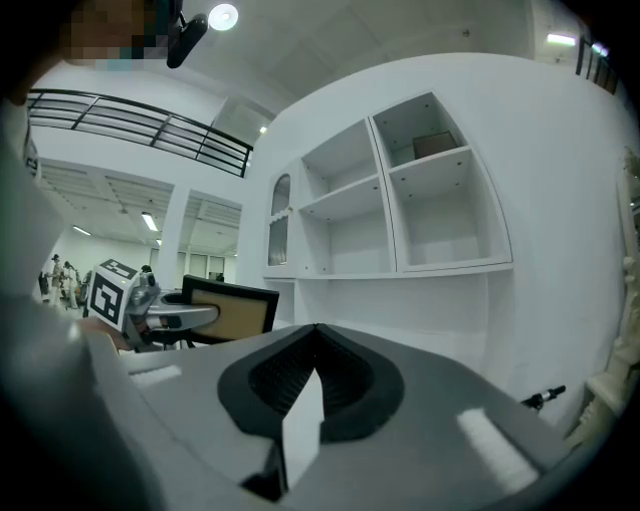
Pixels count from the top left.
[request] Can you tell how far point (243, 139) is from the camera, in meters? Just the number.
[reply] 2.467
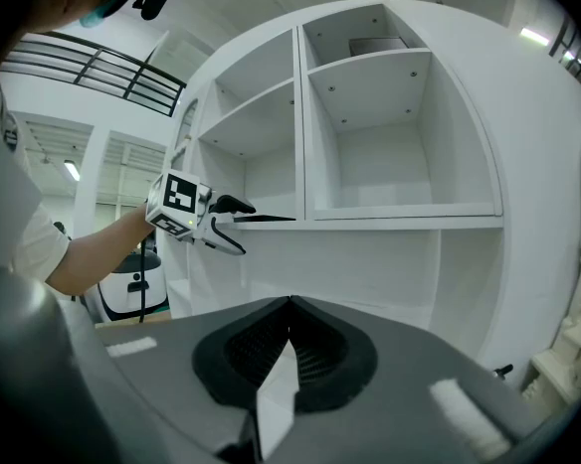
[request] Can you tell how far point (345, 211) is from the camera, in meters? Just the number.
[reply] 0.195
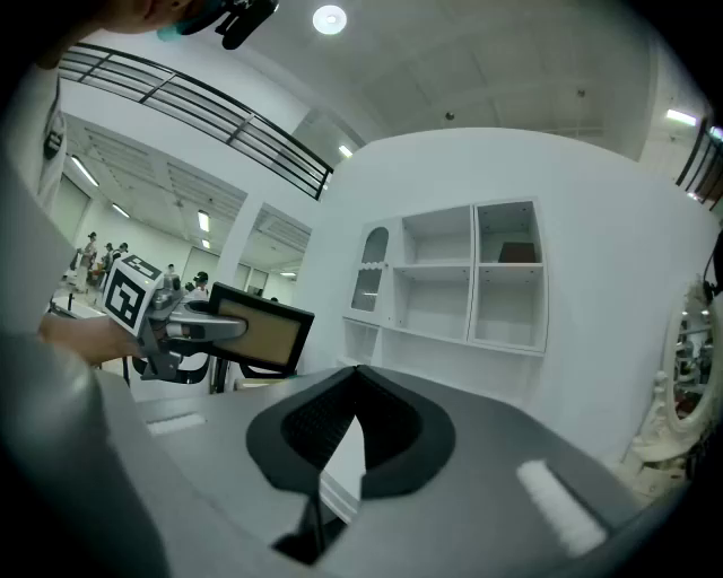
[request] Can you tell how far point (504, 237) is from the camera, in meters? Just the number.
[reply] 0.750
